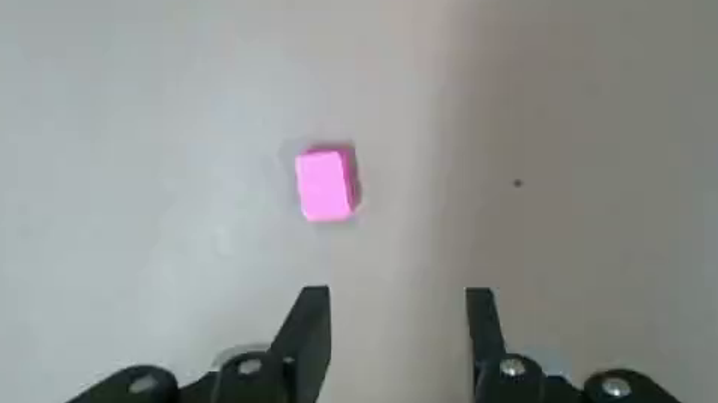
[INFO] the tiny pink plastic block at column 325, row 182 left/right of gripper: left
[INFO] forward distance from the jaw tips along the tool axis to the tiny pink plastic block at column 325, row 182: 12.9 centimeters
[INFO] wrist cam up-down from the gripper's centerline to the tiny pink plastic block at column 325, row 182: 0.7 centimeters up
